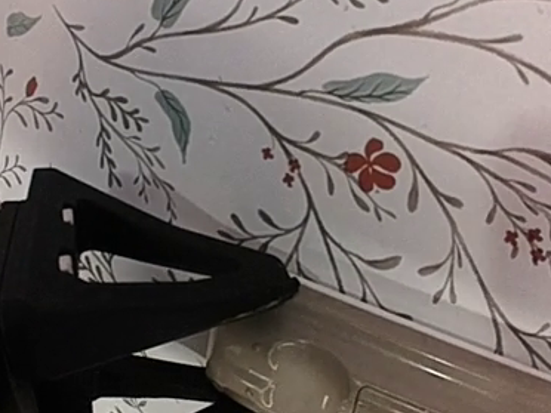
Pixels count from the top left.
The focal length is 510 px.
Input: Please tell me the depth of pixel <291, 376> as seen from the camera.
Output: Roughly 13.9 cm
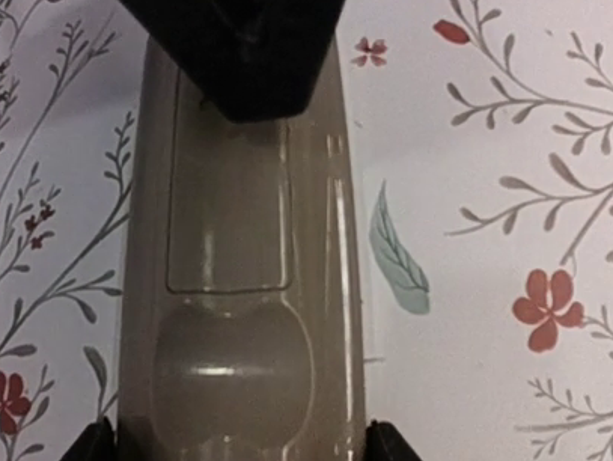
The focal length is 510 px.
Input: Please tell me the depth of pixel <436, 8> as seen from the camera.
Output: Roughly 14.0 cm
